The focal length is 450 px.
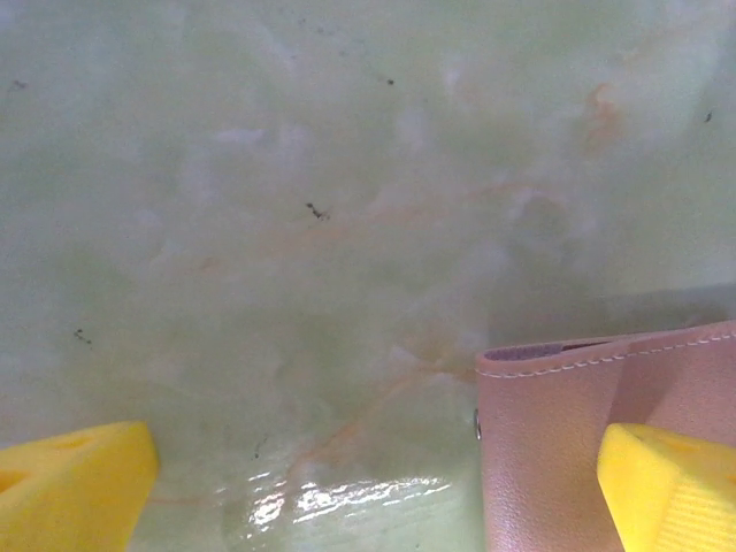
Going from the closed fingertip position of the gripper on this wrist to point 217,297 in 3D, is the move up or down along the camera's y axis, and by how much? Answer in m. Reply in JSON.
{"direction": "up", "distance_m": 0.025}

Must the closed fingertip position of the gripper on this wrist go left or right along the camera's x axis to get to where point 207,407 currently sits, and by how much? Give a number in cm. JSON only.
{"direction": "left", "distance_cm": 3.5}

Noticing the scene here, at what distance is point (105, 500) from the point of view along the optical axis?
8.0cm

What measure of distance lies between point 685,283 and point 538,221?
4.1 centimetres

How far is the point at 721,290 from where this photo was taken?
0.357 ft

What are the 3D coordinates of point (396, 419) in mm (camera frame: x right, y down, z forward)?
(6, 32, 101)

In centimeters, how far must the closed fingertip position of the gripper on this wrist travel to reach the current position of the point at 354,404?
0.6

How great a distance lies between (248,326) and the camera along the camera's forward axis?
0.09 m

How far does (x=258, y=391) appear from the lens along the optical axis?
96 millimetres

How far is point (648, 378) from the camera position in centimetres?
10.0

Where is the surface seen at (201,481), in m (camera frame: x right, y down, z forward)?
(-0.036, 0.044, 0.097)

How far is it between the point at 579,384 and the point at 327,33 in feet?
0.30

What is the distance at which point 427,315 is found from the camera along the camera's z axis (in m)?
0.10

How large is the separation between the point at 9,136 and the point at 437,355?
0.311ft

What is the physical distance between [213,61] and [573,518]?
0.12 m

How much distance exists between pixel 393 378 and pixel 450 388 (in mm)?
13

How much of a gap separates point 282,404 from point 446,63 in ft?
0.26

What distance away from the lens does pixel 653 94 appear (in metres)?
0.10

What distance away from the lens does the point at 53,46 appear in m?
0.08

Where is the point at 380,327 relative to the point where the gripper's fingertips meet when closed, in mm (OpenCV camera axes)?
(1, -19, 3)

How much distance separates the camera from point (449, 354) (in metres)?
0.10

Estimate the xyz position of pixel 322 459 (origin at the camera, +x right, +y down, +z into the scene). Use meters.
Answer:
(-0.010, 0.041, 0.100)
